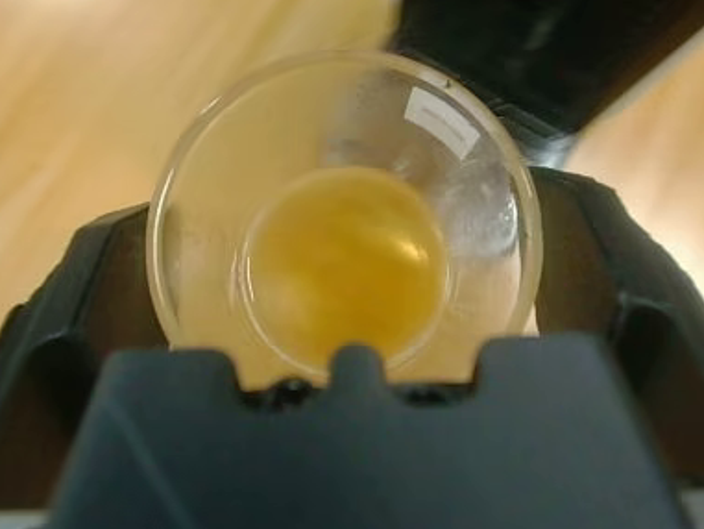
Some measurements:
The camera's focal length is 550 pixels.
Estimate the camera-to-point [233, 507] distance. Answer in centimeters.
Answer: 4.6 cm
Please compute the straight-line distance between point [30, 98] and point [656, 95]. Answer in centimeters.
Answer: 27.9 cm
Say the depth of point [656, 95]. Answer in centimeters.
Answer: 24.4 cm
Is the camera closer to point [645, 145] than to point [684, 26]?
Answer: nope
